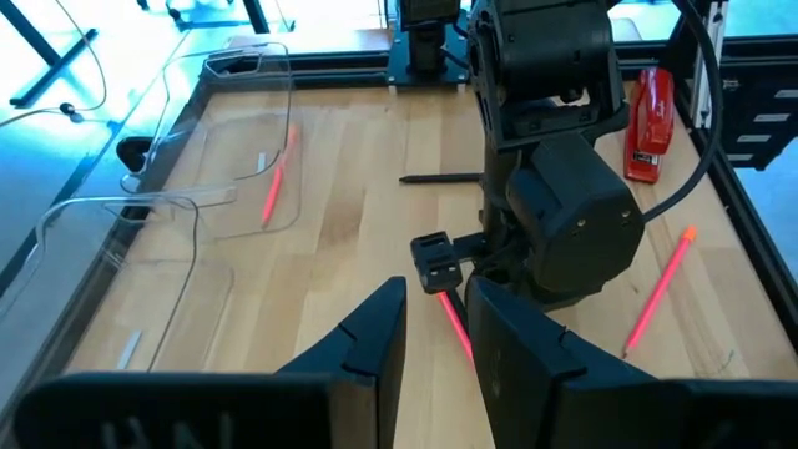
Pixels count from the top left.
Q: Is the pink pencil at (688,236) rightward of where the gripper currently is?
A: Yep.
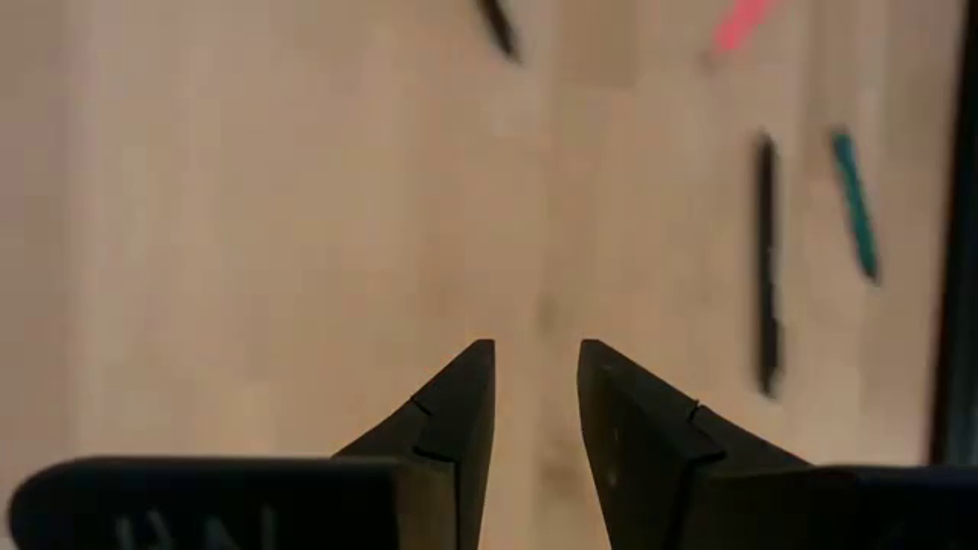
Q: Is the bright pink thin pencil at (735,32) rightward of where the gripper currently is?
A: Yep.
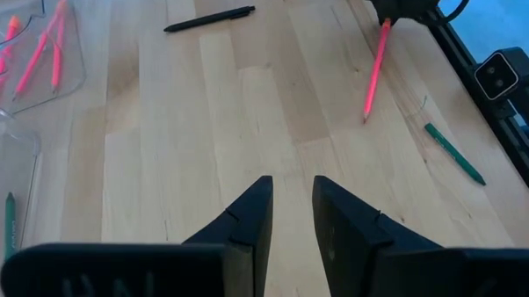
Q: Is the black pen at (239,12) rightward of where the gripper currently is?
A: Nope.
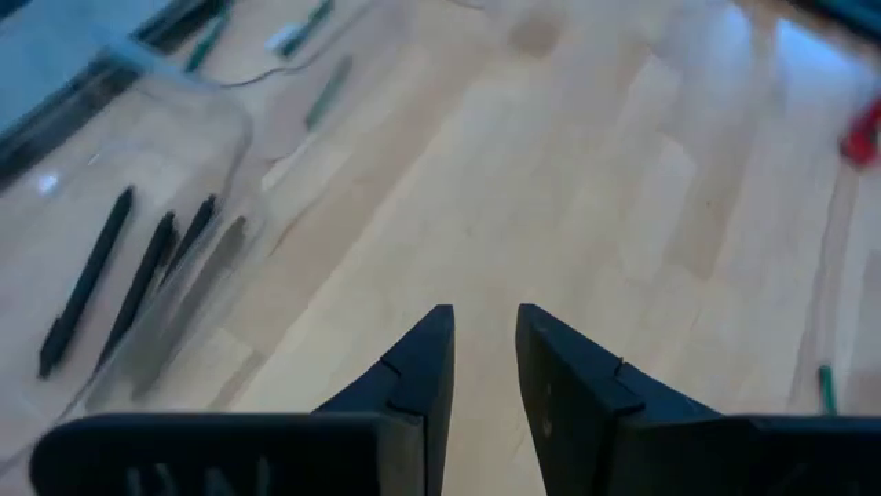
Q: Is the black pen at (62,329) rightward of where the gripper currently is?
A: Nope.
